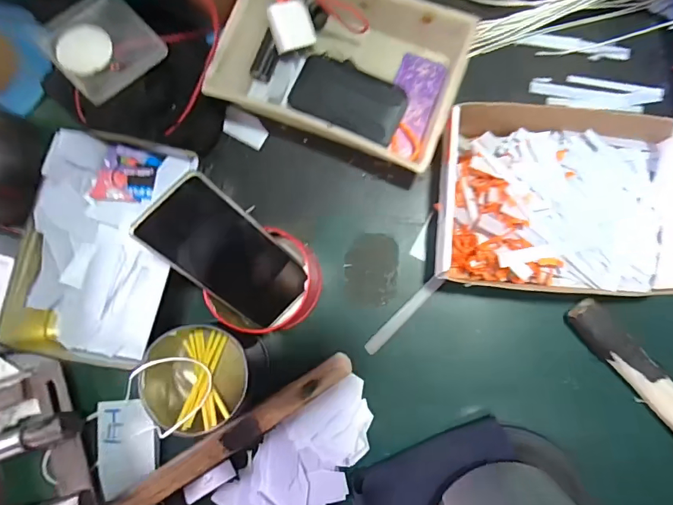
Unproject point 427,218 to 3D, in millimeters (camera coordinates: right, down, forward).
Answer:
(104, -38, 487)

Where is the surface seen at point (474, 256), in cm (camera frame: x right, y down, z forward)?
(14.5, 0.5, 44.8)

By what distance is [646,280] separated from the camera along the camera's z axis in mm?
430

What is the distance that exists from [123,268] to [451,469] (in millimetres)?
395

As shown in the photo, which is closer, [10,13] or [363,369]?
[363,369]

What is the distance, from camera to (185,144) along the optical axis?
1.712ft

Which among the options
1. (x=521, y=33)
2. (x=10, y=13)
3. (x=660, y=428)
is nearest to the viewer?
(x=660, y=428)

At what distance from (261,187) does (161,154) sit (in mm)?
106

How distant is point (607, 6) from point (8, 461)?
801 millimetres

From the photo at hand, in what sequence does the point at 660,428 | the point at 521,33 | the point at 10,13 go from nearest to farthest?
the point at 660,428 < the point at 521,33 < the point at 10,13

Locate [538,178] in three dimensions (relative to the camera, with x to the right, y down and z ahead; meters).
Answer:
(0.207, -0.075, 0.429)

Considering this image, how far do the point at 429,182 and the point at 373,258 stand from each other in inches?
4.15

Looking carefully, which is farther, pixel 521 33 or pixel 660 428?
pixel 521 33

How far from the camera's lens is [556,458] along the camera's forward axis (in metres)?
0.43

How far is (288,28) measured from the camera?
49.2 centimetres

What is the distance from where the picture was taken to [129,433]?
50.6cm

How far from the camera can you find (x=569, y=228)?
428 mm

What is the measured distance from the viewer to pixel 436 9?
17.85 inches

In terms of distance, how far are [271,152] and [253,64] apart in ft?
0.33

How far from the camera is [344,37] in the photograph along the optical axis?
518 millimetres

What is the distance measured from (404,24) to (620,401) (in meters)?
0.47

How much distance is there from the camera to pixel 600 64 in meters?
0.48

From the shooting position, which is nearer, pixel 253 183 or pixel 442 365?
pixel 442 365
